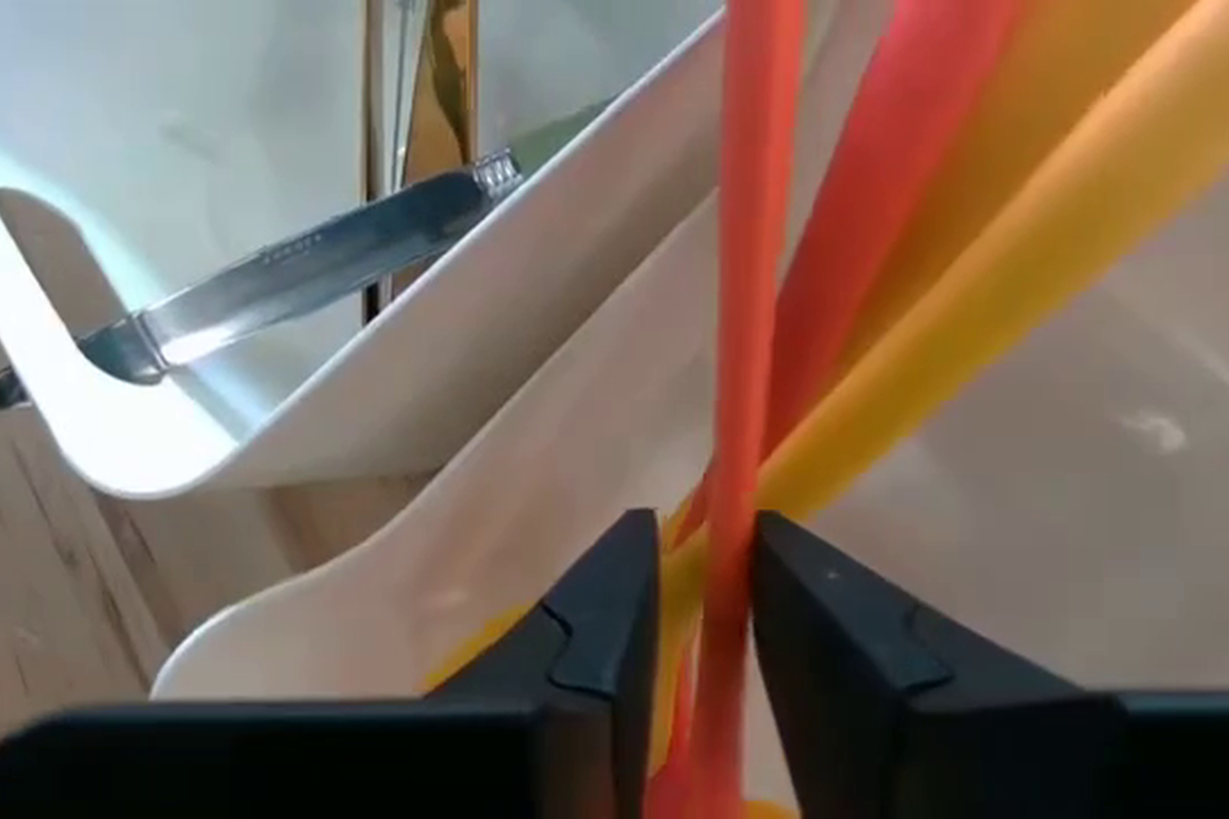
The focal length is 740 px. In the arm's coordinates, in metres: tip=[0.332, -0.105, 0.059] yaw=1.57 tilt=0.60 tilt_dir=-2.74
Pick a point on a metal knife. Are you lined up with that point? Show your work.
Metal knife: pixel (290, 260)
Where the gripper would land if lowered vertically: (762, 540)
Gap right in the picture: about -0.099 m
Gap up in the picture: about 0.061 m
Picture right, in the arm's axes = (cos(yaw), sin(yaw)) = (cos(1.57), sin(1.57)) = (0.001, 1.000)
Picture up, in the arm's axes = (-sin(yaw), cos(yaw)) = (-1.000, 0.001)
Move = gap right * picture right + gap up * picture up = -0.099 * (0.001, 1.000) + 0.061 * (-1.000, 0.001) = (-0.061, -0.099) m
Target = tip + move = (0.332, -0.105) + (-0.061, -0.099) = (0.271, -0.204) m
Length of the move = sqrt((-0.061)^2 + (-0.099)^2) = 0.116 m
Lined up (within 0.02 m)? 0.116 >= 0.02, so no
